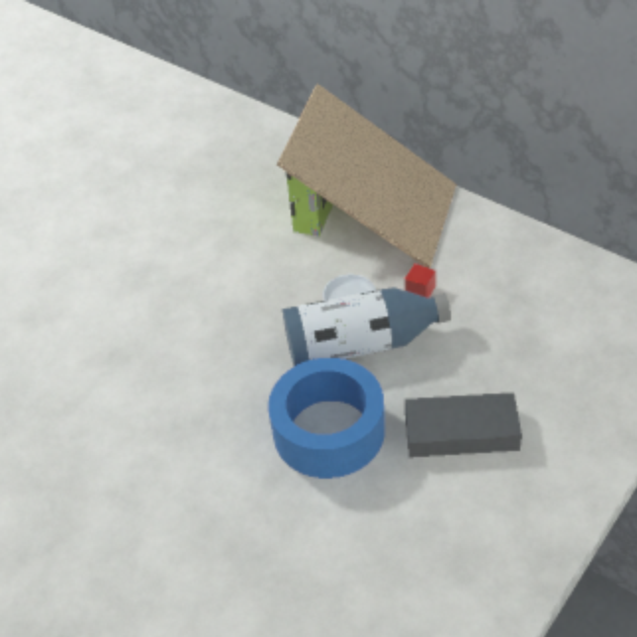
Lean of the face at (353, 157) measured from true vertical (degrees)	55
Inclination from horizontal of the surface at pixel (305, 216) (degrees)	90
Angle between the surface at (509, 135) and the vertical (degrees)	0
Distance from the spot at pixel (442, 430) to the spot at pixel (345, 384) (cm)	10.8
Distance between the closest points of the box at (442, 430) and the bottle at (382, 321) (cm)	7.0
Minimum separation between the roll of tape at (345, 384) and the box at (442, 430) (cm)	2.1
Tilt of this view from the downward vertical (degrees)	43
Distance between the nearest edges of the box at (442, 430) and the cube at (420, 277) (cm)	15.1
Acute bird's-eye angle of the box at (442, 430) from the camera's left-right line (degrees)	1
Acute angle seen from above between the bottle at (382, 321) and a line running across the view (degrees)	12
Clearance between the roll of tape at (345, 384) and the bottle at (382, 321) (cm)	1.6
